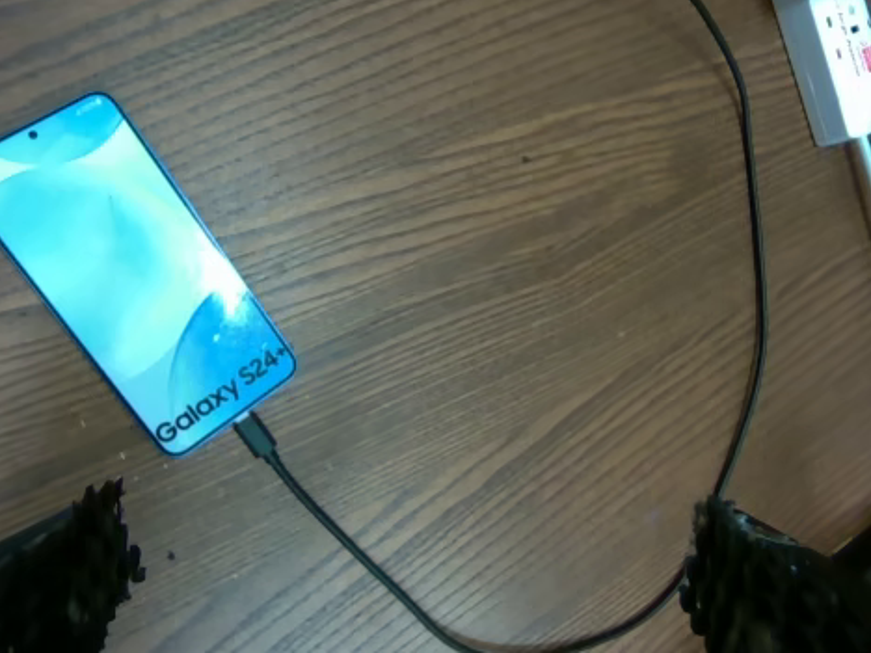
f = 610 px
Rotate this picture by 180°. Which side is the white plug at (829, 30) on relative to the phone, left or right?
left

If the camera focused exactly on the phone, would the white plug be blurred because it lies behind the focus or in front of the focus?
behind the focus

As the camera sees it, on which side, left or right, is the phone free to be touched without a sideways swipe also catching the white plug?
left

